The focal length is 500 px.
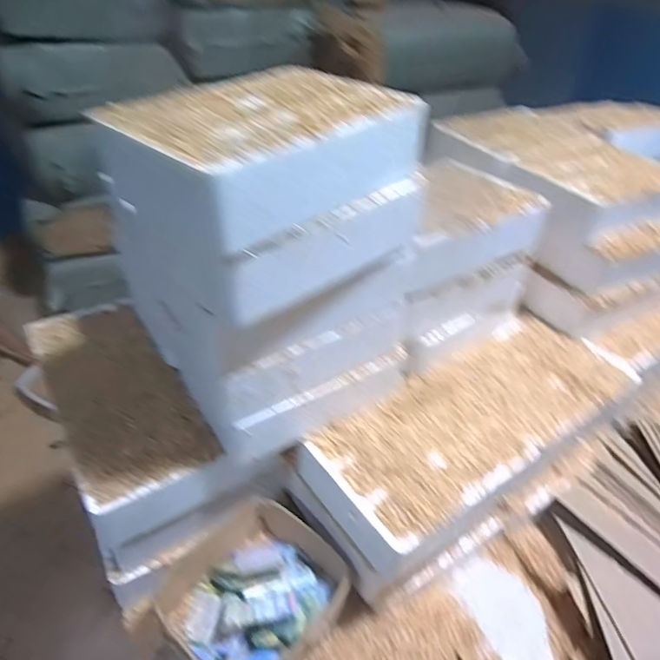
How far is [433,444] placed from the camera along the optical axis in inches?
24.42

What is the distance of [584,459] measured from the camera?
0.81 metres

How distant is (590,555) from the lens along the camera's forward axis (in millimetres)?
684

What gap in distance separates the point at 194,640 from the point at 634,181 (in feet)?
2.87

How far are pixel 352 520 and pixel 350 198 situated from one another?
351mm

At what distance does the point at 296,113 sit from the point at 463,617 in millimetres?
653

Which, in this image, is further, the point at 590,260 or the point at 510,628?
the point at 590,260

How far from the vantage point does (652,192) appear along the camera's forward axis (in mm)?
752

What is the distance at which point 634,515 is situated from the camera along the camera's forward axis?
73.6cm

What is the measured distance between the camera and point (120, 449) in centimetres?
58.8

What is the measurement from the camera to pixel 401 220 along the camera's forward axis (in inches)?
19.81

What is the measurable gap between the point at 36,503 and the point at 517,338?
1.47 metres

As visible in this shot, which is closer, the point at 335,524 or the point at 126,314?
the point at 335,524

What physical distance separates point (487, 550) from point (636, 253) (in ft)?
1.64

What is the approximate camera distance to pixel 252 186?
1.173 ft

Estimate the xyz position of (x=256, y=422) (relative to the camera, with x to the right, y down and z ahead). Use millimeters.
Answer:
(-80, 101, 551)

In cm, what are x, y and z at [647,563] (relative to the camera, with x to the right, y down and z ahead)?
(42.3, 31.1, 67.2)

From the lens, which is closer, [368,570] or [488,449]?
[368,570]

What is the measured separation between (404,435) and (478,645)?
295mm

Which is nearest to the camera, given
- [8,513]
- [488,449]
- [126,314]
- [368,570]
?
[368,570]

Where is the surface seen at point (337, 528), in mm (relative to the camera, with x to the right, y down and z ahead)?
(9, 236, 600)

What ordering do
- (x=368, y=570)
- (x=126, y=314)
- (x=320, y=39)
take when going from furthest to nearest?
(x=320, y=39)
(x=126, y=314)
(x=368, y=570)

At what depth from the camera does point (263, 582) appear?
586 mm
